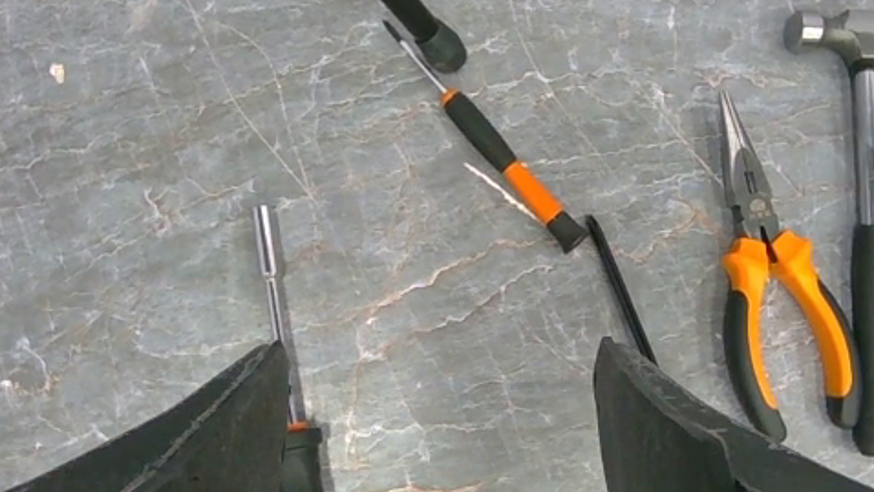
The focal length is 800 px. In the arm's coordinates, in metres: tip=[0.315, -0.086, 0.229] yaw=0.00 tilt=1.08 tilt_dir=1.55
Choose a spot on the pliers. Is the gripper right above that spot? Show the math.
Pliers: pixel (772, 253)
Spot straight below the gripper: (430, 402)
Offset right in the image ≈ 0.157 m
Offset up in the image ≈ 0.067 m
Image right, in the arm's axes = (cos(yaw), sin(yaw)) = (cos(0.00), sin(0.00)) = (1.000, 0.000)
Image up, in the arm's axes = (-sin(yaw), cos(yaw)) = (0.000, 1.000)
Move = offset right × image right + offset up × image up = 0.157 × (1.000, 0.000) + 0.067 × (0.000, 1.000) = (0.157, 0.067) m
Target = tip + move = (0.315, -0.086) + (0.157, 0.067) = (0.472, -0.019) m
Distance to move = √(0.157² + 0.067²) = 0.171 m
Lined up (within 0.02 m)? 0.171 ≥ 0.02, so no
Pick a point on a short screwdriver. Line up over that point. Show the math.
Short screwdriver: pixel (476, 127)
Spot straight below the gripper: (430, 402)
Offset right in the image ≈ 0.021 m
Offset up in the image ≈ 0.126 m
Image right, in the arm's axes = (cos(yaw), sin(yaw)) = (cos(0.00), sin(0.00)) = (1.000, 0.000)
Image up, in the arm's axes = (-sin(yaw), cos(yaw)) = (0.000, 1.000)
Move = offset right × image right + offset up × image up = 0.021 × (1.000, 0.000) + 0.126 × (0.000, 1.000) = (0.021, 0.126) m
Target = tip + move = (0.315, -0.086) + (0.021, 0.126) = (0.336, 0.040) m
Distance to move = √(0.021² + 0.126²) = 0.128 m
Lined up to begin with (within 0.02 m)? 0.128 ≥ 0.02, so no
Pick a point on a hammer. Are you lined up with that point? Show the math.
Hammer: pixel (863, 35)
Spot straight below the gripper: (430, 402)
Offset right in the image ≈ 0.208 m
Offset up in the image ≈ 0.172 m
Image right, in the arm's axes = (cos(yaw), sin(yaw)) = (cos(0.00), sin(0.00)) = (1.000, 0.000)
Image up, in the arm's axes = (-sin(yaw), cos(yaw)) = (0.000, 1.000)
Move = offset right × image right + offset up × image up = 0.208 × (1.000, 0.000) + 0.172 × (0.000, 1.000) = (0.208, 0.172) m
Target = tip + move = (0.315, -0.086) + (0.208, 0.172) = (0.523, 0.086) m
Distance to move = √(0.208² + 0.172²) = 0.270 m
Lined up (within 0.02 m)? 0.270 ≥ 0.02, so no
